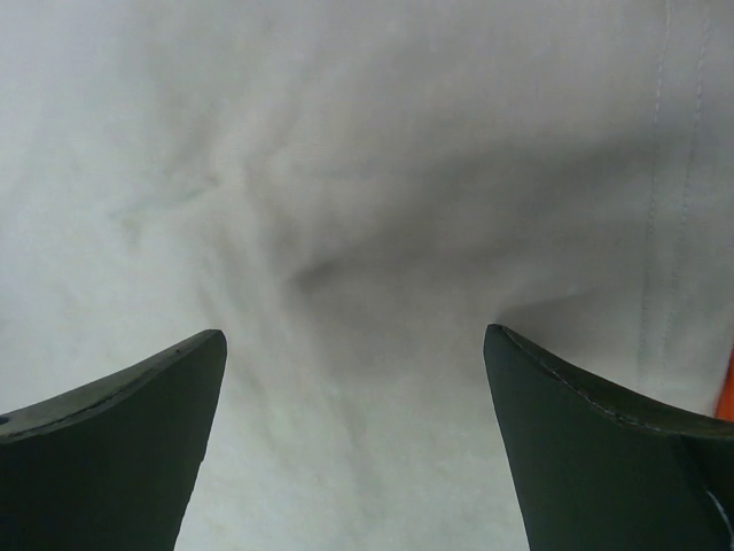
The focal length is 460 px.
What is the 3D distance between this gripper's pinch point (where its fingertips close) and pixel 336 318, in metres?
0.03

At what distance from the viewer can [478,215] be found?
0.14 metres

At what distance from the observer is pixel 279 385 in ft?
0.65

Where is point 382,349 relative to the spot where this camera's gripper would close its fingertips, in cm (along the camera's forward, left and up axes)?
(2.6, -1.0, -0.8)

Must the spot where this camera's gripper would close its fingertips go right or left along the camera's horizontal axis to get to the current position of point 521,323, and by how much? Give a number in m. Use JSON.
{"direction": "right", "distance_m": 0.057}

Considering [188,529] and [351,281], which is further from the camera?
[188,529]

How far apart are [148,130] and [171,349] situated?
8.8 cm

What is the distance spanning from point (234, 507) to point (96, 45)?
230 mm

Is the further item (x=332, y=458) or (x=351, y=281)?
(x=332, y=458)

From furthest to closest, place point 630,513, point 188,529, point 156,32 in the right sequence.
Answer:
point 188,529 → point 156,32 → point 630,513

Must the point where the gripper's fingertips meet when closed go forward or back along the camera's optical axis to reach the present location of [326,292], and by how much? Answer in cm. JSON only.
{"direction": "forward", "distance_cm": 2.2}

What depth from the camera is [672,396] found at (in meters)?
0.15

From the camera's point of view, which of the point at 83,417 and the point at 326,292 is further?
the point at 326,292

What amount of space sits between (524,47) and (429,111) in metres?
0.03

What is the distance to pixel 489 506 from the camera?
0.20 m

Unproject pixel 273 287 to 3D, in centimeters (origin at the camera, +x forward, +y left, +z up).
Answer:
(17.7, 3.7, -0.3)

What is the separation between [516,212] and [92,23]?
0.15 m

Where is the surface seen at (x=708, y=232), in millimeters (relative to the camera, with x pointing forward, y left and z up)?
(124, -94, 13)

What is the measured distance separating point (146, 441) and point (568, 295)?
0.411ft

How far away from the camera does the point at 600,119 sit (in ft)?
0.40

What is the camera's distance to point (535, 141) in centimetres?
12.8

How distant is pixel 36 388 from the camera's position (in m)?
0.26

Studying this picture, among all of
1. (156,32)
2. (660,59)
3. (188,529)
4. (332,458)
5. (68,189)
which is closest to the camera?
(660,59)

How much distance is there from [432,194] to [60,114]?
0.14 m

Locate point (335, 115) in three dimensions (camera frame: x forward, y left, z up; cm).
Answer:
(14.1, 1.1, 5.1)

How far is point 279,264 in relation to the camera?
0.17 metres

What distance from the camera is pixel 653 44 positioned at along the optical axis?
111 millimetres
